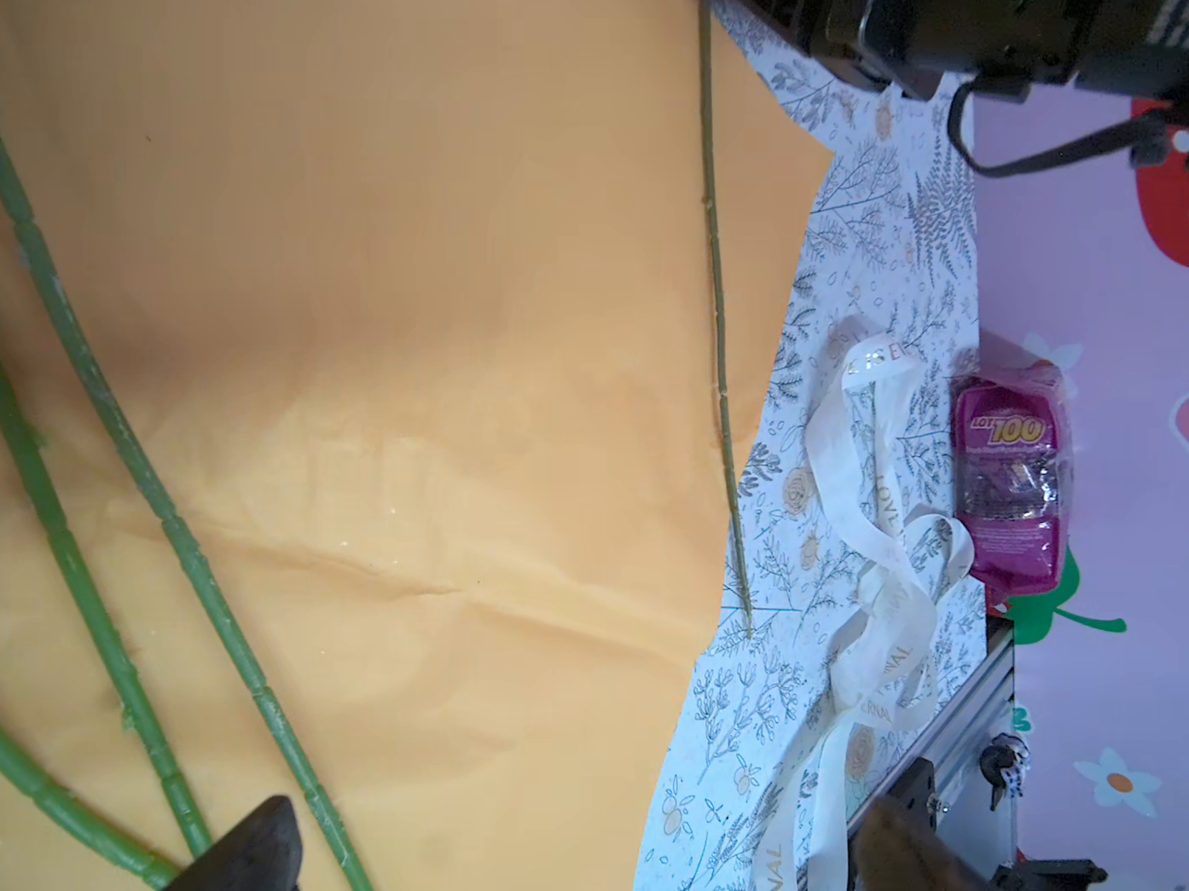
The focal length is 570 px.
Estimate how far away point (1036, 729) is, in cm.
58.2
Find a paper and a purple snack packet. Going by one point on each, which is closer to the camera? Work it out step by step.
Paper: at (364, 178), depth ~ 18.1 cm
Purple snack packet: at (1012, 441), depth ~ 42.3 cm
Comparison: 18.1 < 42.3
Answer: paper
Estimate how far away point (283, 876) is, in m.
0.088
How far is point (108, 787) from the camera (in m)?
0.153
